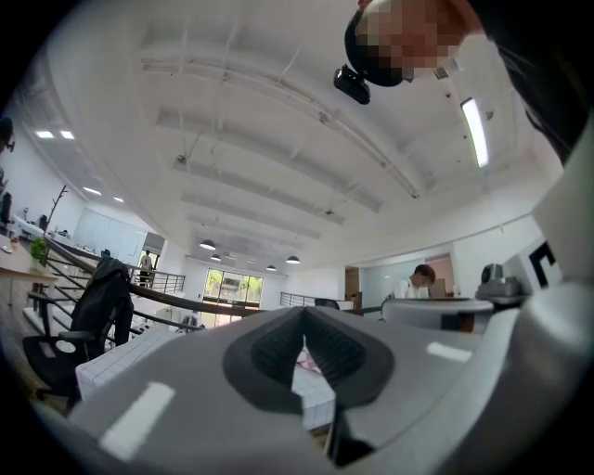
Between the spot at column 361, row 120 and the spot at column 250, row 254, the greater distance from the camera belongs to the spot at column 250, row 254.
The vector from the spot at column 243, row 133 to the spot at column 393, row 192 has a length of 3.54 metres.
When the spot at column 393, row 192 and the spot at column 290, row 349 are compared by camera distance, the farther is the spot at column 393, row 192.
Judging by eye, the spot at column 430, row 207 is 2.51 metres from the camera.
From where the picture was taken, the spot at column 243, row 133 is about 2.06 metres away.
In the real scene, the spot at column 430, row 207 and the spot at column 290, row 349 are separated by 3.92 metres, point to point.
The spot at column 229, row 147 has a depth from the camera of 2.35 metres.
